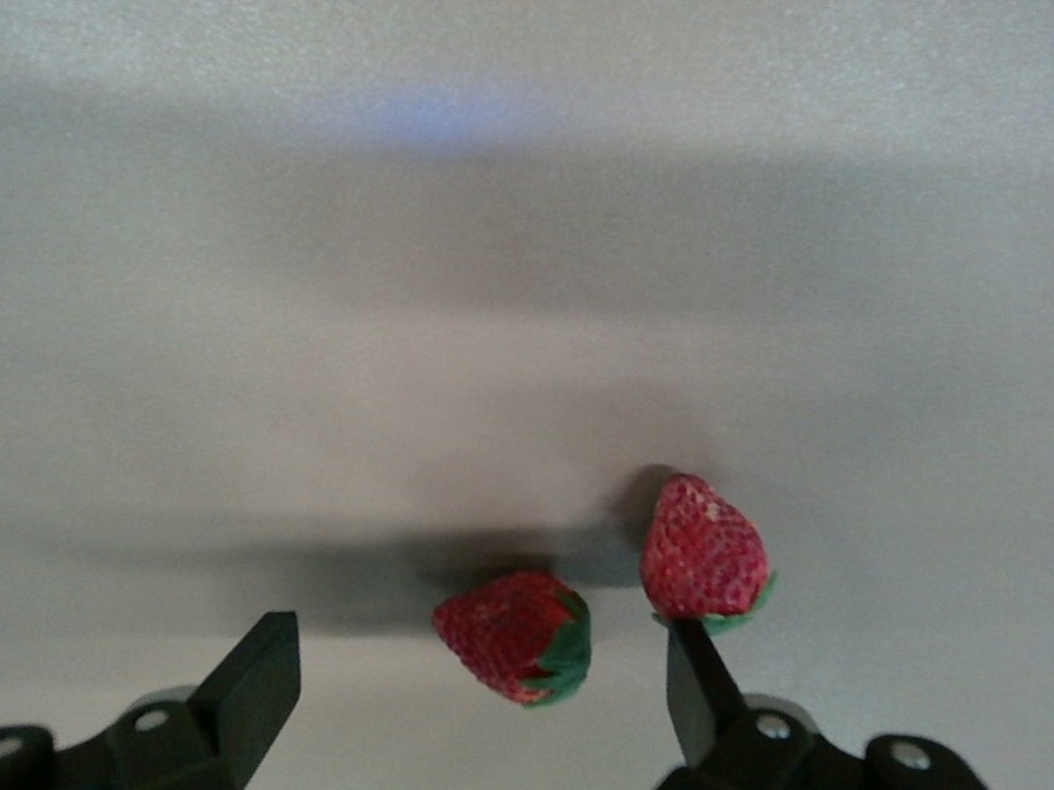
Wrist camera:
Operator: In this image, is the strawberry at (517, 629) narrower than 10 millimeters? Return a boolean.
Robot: false
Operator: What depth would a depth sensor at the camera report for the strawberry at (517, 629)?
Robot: 148 millimeters
